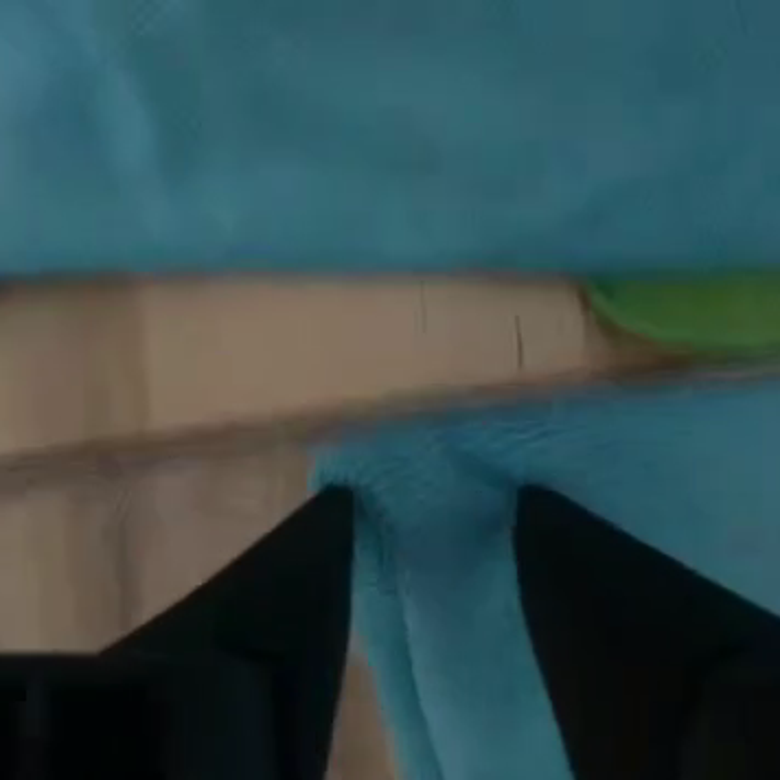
Along the approach axis only, how far from the fingertips to the blue cloth at column 680, row 461?
Options: 4.2cm | 2.5cm
Answer:
4.2cm
Could you tell me how far to the left or right the blue cloth at column 680, row 461 is from the fingers?
Options: right by 5.4cm | left by 5.4cm
Answer:
right by 5.4cm
